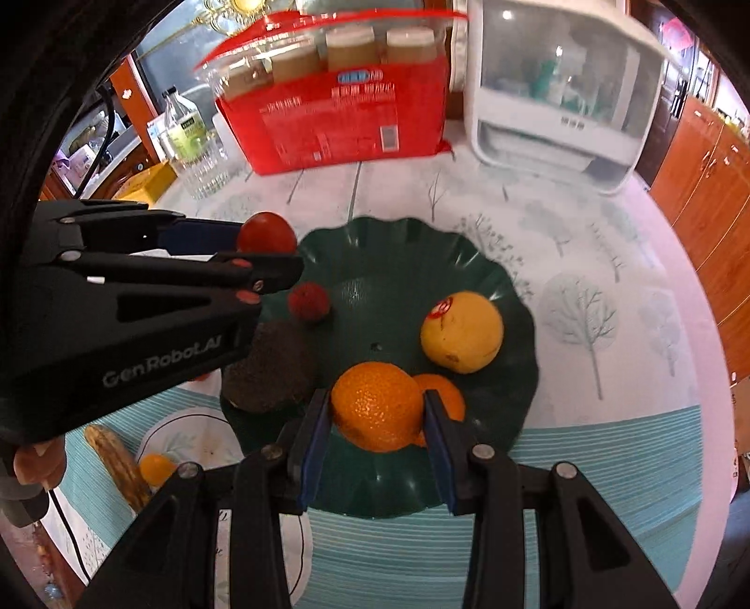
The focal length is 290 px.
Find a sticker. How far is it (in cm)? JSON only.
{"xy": [440, 308], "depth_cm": 17.7}
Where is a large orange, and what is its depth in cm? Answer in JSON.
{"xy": [378, 404], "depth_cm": 10.2}
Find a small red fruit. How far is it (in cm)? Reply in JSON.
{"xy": [308, 301], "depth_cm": 21.6}
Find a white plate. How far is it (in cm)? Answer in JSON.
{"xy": [188, 445], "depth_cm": 19.4}
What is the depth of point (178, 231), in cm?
10.7
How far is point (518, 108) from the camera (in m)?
0.226
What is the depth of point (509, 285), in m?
0.205
